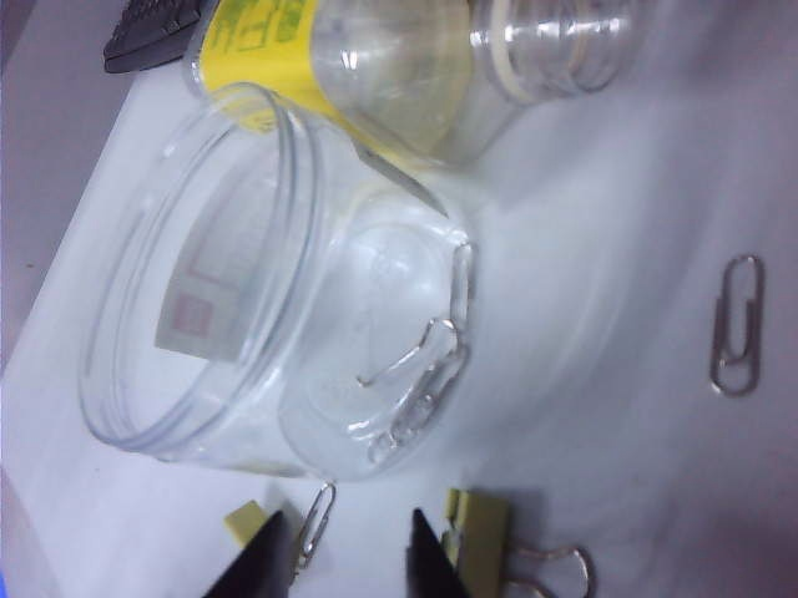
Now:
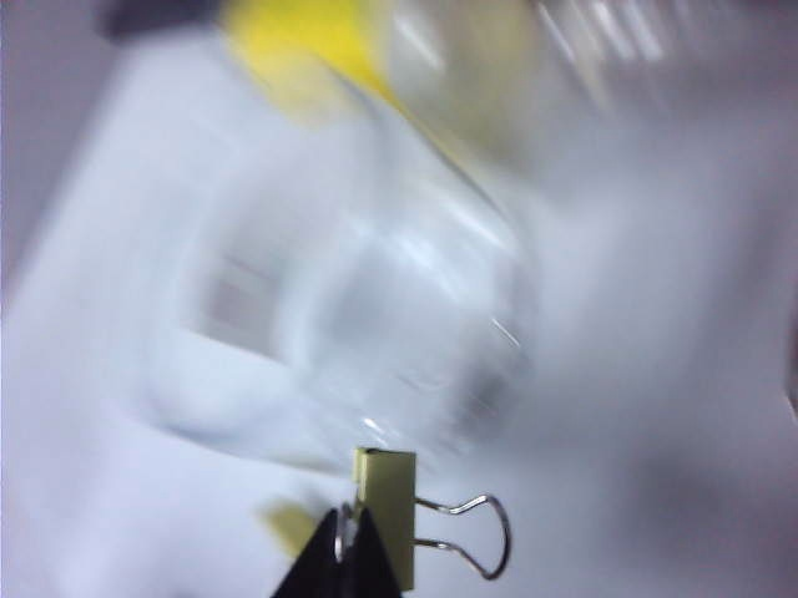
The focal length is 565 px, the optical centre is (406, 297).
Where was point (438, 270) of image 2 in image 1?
[389, 265]
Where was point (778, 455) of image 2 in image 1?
[707, 431]
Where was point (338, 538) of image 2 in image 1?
on the gripper
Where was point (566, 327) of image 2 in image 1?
[507, 313]
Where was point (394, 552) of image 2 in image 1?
on the gripper
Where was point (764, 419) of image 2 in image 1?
[693, 394]
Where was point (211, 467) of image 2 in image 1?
[195, 476]
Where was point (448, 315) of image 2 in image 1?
[399, 310]
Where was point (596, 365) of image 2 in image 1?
[535, 350]
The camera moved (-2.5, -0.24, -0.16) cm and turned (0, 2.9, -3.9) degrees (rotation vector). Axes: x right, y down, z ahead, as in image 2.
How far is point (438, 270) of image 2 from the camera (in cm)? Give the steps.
Match in image 1: (389, 265)
Lens distortion: small
With the camera's turn undone = (389, 265) rotated by (0, -2.9, 3.9) degrees = (363, 263)
Parallax in x = 363 − 438 = -75 px
Pixels from centre = 363 − 406 = -43 px
Depth = (focal length × move right − pixels from centre × move ahead) / parallax = (565 × (-2.5) − (-43) × (-0.16)) / (-75) = (-1412.5 − 6.88) / (-75) = -1419.38 / (-75) = 18.9 cm
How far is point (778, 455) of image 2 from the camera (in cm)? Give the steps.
Match in image 1: (707, 431)
Lens distortion: small
With the camera's turn undone = (707, 431) rotated by (0, -2.9, 3.9) degrees = (662, 446)
Parallax in x = 662 − 778 = -116 px
Pixels from centre = 662 − 406 = 256 px
Depth = (focal length × move right − pixels from centre × move ahead) / parallax = (565 × (-2.5) − 256 × (-0.16)) / (-116) = (-1412.5 − (-40.96)) / (-116) = -1371.54 / (-116) = 11.8 cm
